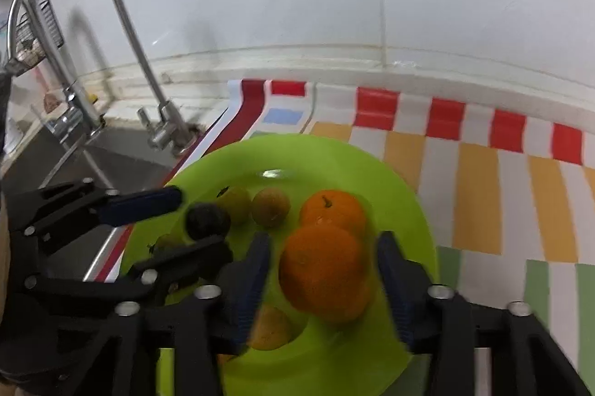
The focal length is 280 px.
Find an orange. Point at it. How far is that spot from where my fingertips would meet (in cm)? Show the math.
Where the fingertips would meet: pixel (326, 240), depth ≈ 12.9 cm
Orange: pixel (330, 206), depth ≈ 16.0 cm
Ahead = object depth - fingertip depth = 16.0 - 12.9 = 3.1 cm
Right of the fingertips ≈ 0.3 cm
Down from the fingertips ≈ -1.2 cm
Straight-line distance = sqrt(ahead^2 + right^2 + down^2) = sqrt(3.1^2 + 0.3^2 + (-1.2)^2) = 3.3 cm
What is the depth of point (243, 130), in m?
0.291
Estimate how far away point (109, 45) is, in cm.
36.2
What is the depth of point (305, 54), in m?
0.283
